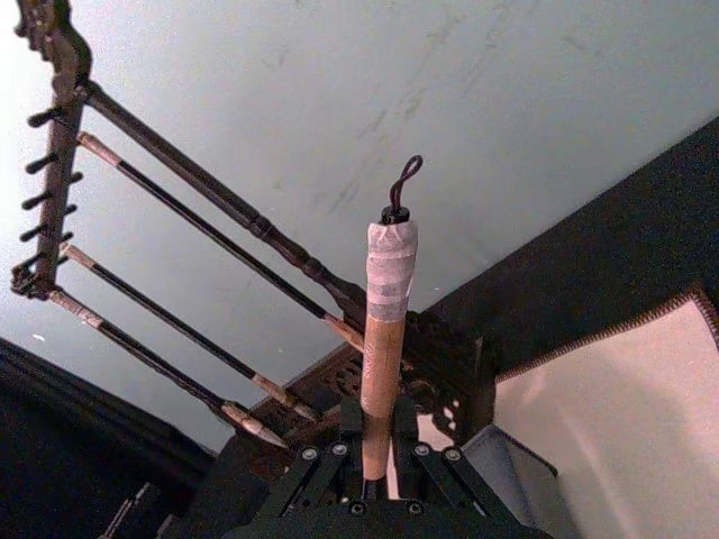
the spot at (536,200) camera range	391 mm
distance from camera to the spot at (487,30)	317 mm
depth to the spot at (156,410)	993 mm
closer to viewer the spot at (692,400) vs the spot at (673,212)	the spot at (692,400)
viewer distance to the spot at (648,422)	210 mm
